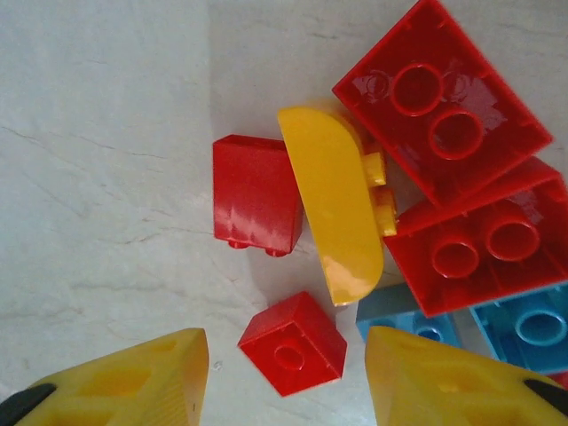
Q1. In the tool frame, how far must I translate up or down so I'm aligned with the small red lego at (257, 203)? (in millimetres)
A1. Move the gripper 21 mm up.

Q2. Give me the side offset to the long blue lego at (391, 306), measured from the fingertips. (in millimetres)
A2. About 39 mm to the right.

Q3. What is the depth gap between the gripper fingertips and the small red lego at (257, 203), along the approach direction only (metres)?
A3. Roughly 0.045 m.

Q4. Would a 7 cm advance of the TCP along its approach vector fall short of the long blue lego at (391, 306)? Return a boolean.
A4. false

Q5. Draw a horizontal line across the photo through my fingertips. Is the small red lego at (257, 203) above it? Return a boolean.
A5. True.

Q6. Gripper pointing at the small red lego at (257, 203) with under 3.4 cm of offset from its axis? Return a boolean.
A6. true

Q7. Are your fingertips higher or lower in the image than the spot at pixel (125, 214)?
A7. The fingertips are lower in the image.

